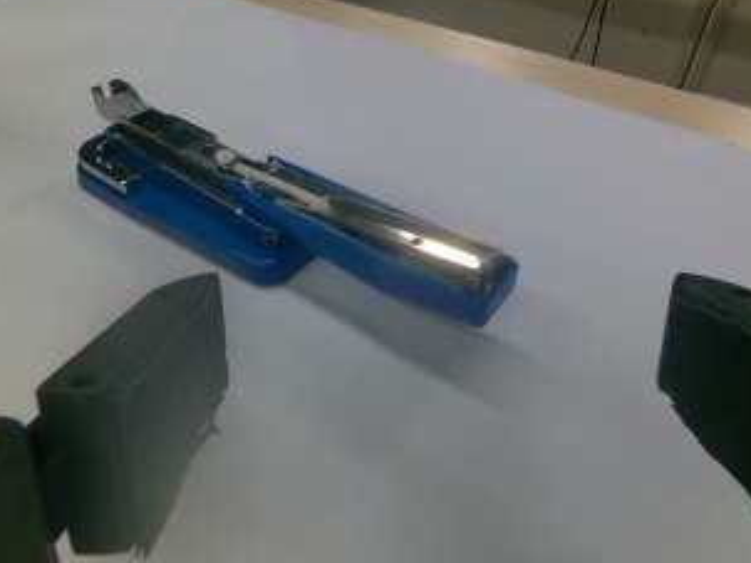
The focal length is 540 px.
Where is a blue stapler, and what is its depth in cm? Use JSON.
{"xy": [256, 214], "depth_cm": 20.7}
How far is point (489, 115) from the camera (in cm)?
31.3
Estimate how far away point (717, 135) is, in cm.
34.1
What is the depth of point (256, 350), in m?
0.19
